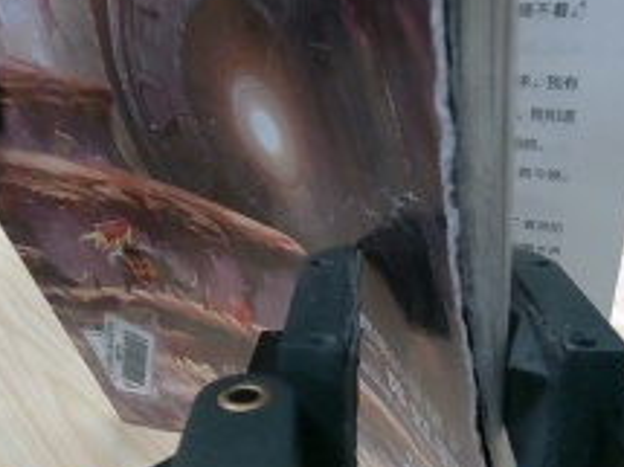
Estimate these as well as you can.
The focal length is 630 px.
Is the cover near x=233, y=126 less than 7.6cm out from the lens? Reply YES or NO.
NO

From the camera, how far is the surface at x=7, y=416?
around 28.8cm

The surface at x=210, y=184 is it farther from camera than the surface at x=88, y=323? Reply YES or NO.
NO

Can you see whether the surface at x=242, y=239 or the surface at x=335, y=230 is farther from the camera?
the surface at x=242, y=239

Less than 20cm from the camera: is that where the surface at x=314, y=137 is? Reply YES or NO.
YES

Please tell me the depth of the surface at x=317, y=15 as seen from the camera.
around 10.1cm

